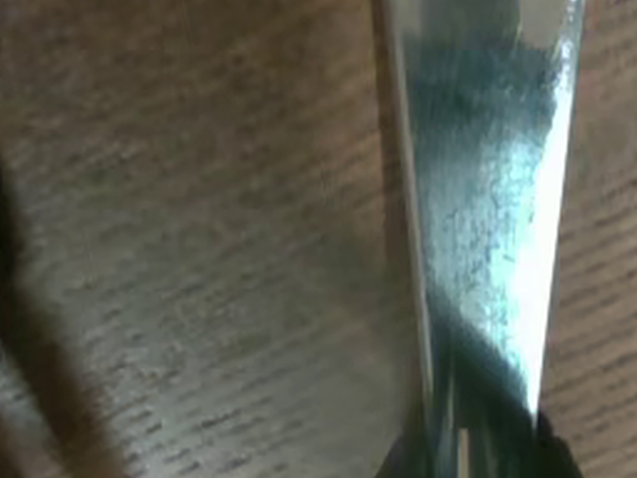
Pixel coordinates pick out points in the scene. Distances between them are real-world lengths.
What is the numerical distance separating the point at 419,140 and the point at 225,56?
19 millimetres

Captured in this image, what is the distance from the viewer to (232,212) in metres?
0.08

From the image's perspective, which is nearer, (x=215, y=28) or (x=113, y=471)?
(x=215, y=28)

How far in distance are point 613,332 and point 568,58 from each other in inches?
1.26

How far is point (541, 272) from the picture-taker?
82 millimetres

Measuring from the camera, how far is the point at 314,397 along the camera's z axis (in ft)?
0.31

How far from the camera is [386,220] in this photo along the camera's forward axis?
82mm

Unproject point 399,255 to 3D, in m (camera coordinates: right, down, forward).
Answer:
(0.009, 0.002, 0.084)

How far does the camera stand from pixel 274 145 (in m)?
0.08

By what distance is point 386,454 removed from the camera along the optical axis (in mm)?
98

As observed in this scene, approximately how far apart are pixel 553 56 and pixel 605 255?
23mm

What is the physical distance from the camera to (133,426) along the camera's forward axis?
10.1 centimetres

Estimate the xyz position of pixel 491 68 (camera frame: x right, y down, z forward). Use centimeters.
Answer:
(1.6, -1.6, 7.2)

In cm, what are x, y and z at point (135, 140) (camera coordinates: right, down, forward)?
(-1.7, -1.0, 8.2)

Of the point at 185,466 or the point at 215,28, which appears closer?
the point at 215,28

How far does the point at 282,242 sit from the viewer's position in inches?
3.35

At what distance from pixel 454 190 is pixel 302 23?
0.84 inches

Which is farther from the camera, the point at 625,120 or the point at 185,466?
the point at 185,466

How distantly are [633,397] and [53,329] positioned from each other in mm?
65

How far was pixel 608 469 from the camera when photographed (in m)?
0.10
